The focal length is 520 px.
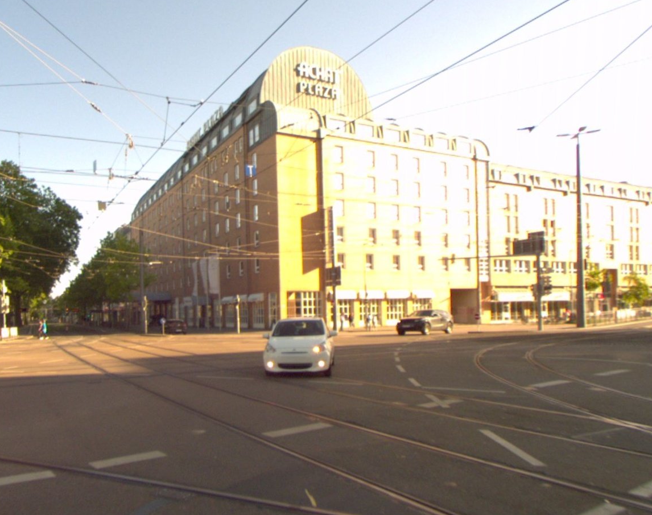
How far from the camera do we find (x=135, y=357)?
762 inches

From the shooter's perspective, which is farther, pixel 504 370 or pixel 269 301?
pixel 269 301

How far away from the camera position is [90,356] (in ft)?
66.5

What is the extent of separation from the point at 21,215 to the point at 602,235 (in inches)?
3127

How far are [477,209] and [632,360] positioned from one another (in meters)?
52.5

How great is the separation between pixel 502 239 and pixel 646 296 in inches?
815

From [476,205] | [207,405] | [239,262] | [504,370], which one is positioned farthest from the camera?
[476,205]

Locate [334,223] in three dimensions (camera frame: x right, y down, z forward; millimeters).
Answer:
(164, -3326, 56357)

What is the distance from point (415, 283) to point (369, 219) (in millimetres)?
9385

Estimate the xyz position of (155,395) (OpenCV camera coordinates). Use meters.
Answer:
(-3.67, 2.93, 10.38)

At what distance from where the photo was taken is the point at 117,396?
397 inches

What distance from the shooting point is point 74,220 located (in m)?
59.9

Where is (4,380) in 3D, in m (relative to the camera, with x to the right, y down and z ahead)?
(-8.76, 3.30, 12.24)

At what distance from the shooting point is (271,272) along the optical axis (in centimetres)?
5244

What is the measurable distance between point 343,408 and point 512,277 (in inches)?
2711

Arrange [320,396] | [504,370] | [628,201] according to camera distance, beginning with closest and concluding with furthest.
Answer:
[320,396] < [504,370] < [628,201]

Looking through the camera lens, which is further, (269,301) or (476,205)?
(476,205)

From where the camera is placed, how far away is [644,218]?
3775 inches

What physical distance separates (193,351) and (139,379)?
31.5 feet

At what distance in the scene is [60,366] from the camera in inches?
624

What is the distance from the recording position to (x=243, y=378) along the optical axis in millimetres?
13185

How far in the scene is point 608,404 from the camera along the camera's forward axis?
1009cm

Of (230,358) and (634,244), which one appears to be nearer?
(230,358)
